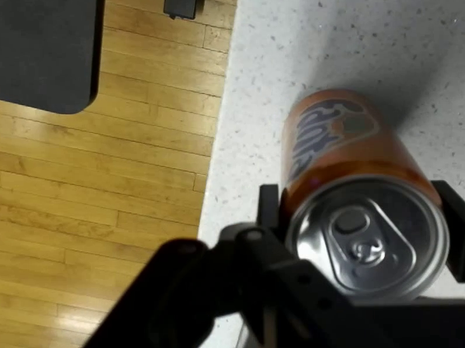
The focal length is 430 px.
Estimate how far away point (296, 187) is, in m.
0.15
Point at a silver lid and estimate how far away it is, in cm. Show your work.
Position in the image: (368, 227)
Edges: (317, 190), (432, 283)
Span in pixels = sqrt((432 - 317)**2 + (283 - 190)**2) = 148 px
Actual span ~ 5.2 cm
Distance = focal length * actual span / span in pixels = 430 * 5.2 / 148 = 15.1 cm
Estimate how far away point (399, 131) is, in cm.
23.4
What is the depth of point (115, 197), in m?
1.15
